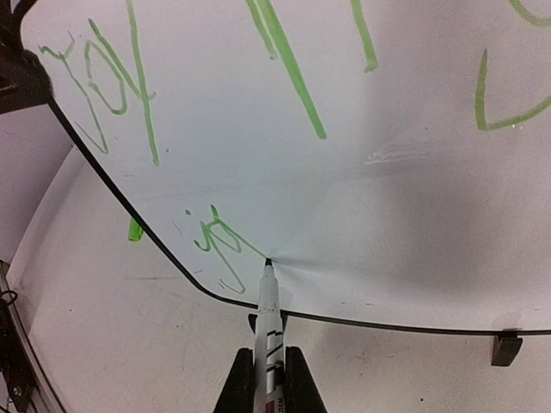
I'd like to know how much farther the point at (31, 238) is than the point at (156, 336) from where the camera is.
163 millimetres

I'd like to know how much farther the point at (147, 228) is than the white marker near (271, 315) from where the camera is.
56 millimetres

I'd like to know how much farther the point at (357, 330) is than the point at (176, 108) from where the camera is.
94 millimetres

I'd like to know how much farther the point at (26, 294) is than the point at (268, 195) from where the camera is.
237 millimetres

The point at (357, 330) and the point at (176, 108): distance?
171 millimetres

